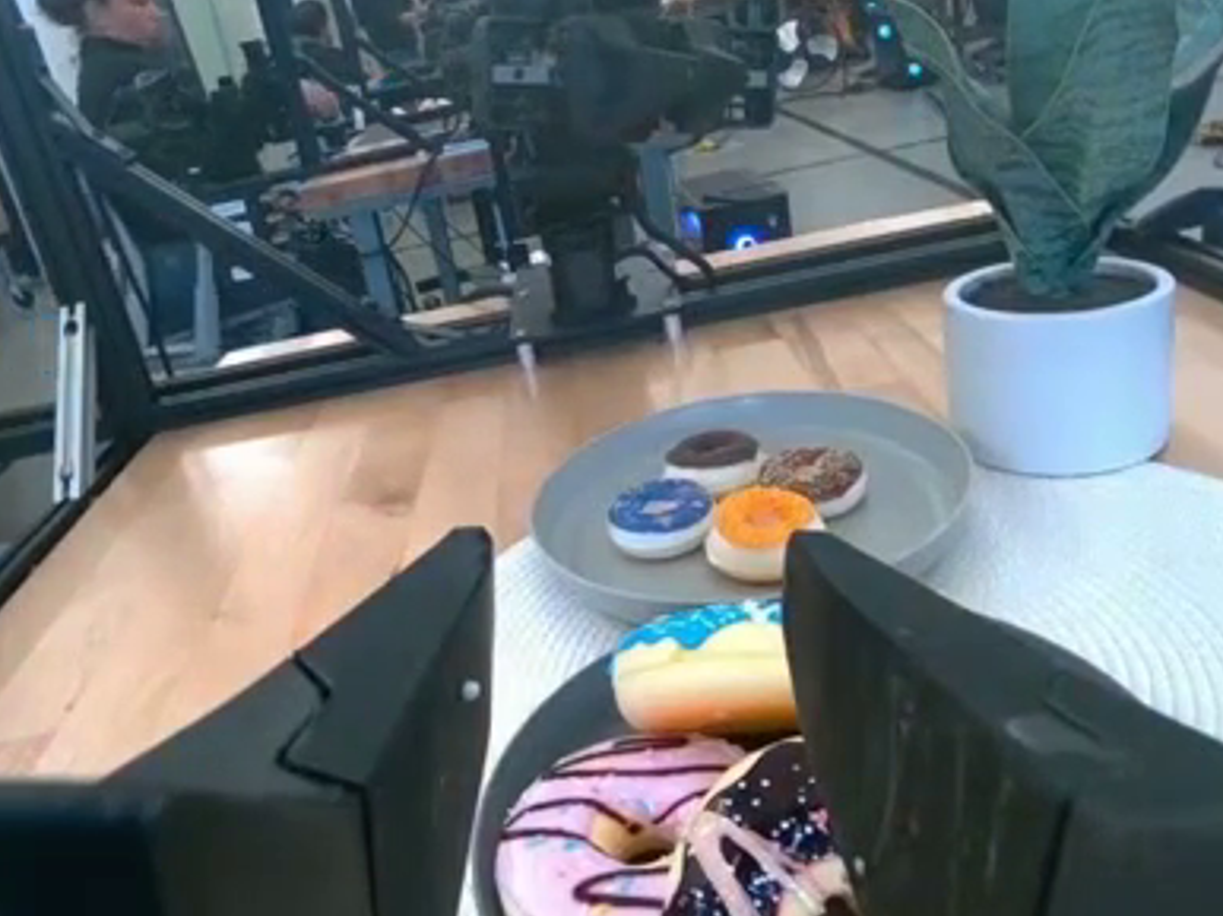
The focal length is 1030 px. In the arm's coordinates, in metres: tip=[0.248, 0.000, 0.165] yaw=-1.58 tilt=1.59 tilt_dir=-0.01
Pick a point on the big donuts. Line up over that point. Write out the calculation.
Big donuts: at (622, 819)
Where the gripper would land: below the image
Error right in the image ≈ -0.015 m
Error up in the image ≈ 0.132 m
Image right, in the arm's axes = (cos(yaw), sin(yaw)) = (cos(-1.58), sin(-1.58)) = (-0.009, -1.000)
Image up, in the arm's axes = (-sin(yaw), cos(yaw)) = (1.000, -0.009)
Move = error right × image right + error up × image up = -0.015 × (-0.009, -1.000) + 0.132 × (1.000, -0.009) = (0.132, 0.014) m
Goal = tip + move = (0.248, 0.000) + (0.132, 0.014) = (0.380, 0.014) m
Distance to move = √(0.132² + 0.014²) = 0.133 m
Lined up already (within 0.02 m)? 0.133 ≥ 0.02, so no
